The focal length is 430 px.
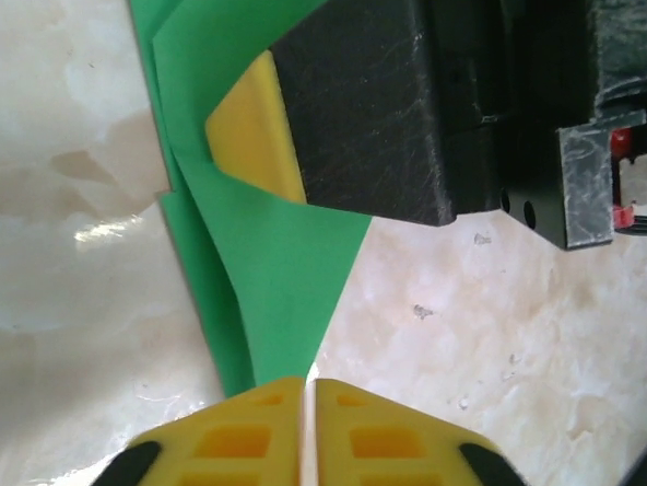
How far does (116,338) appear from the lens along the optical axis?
11.7cm

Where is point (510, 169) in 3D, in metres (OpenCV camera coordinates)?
(0.038, -0.015, 0.089)

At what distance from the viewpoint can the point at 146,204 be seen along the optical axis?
0.396 feet

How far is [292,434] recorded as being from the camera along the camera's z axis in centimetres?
6.8

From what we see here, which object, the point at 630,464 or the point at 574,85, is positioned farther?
the point at 630,464

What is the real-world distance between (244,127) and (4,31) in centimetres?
6.2

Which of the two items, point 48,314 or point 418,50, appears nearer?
point 418,50

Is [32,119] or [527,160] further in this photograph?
[32,119]

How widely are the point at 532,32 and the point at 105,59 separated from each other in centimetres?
10.4

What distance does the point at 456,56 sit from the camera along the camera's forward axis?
87mm

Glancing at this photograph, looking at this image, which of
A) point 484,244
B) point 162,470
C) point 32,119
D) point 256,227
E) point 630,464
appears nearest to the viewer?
point 162,470

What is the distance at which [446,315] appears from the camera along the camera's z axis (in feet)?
0.66

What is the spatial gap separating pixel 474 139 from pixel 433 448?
61 mm

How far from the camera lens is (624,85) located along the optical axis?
0.215 ft

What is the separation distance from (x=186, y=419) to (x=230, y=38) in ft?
0.37

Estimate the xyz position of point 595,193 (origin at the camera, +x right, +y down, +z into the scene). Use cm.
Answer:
(4.6, -0.9, 7.5)

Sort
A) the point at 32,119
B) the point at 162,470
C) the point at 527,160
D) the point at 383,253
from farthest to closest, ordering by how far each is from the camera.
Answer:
the point at 383,253
the point at 32,119
the point at 527,160
the point at 162,470

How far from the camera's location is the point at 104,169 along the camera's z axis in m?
0.11

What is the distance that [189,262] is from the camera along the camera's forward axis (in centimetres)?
12.8

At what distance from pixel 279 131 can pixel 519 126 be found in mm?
49

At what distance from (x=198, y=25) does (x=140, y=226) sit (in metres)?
0.06

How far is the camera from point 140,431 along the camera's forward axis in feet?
0.40

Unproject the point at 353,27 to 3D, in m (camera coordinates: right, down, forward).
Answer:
(0.006, -0.042, 0.083)
